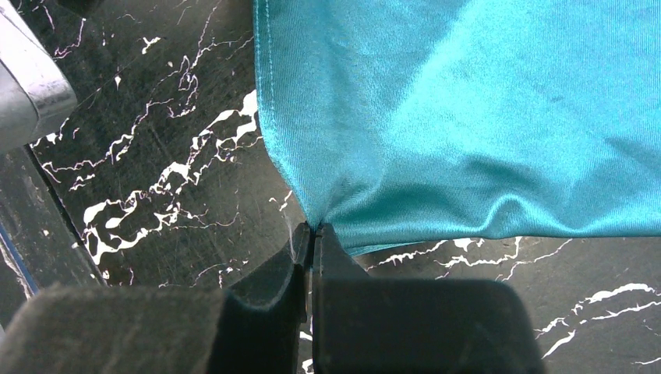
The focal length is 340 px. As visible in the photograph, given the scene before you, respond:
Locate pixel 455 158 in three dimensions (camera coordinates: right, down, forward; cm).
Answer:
(6.3, -1.6, 17.1)

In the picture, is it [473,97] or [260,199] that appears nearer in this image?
[473,97]

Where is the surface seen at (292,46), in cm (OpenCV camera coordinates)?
(-2.1, -7.9, 18.4)

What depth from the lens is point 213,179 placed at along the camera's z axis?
0.215m

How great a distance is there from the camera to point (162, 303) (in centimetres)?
3.2

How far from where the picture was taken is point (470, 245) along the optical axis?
0.595 feet

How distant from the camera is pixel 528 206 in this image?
0.542 ft

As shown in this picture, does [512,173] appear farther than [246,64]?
No

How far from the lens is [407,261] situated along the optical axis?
0.192 metres

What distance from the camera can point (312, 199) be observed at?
162 millimetres

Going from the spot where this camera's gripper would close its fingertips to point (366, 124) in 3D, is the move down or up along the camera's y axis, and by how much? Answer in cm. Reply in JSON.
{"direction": "up", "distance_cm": 5.3}

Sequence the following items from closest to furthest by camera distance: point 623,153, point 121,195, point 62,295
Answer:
point 62,295 → point 623,153 → point 121,195

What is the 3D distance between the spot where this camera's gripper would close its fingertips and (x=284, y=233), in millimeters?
64

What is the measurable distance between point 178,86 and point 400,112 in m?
0.139

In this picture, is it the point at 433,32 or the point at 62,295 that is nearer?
the point at 62,295

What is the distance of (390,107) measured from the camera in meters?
0.177

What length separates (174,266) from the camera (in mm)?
234

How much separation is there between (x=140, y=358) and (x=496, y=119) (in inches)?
6.89

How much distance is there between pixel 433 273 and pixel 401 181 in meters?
0.057

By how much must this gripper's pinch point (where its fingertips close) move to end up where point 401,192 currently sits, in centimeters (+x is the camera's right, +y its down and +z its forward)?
(4.5, -1.7, 2.9)

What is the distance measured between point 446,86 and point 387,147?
1.65 inches

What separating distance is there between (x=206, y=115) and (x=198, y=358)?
7.95 inches

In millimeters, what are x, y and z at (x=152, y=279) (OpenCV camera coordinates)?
(-128, 64, 241)

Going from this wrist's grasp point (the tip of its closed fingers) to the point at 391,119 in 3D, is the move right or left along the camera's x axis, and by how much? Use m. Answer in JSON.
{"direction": "right", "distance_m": 0.039}

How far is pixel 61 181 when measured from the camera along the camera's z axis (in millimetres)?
249

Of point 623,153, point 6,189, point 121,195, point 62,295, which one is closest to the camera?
point 62,295

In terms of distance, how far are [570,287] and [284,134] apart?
0.169 meters
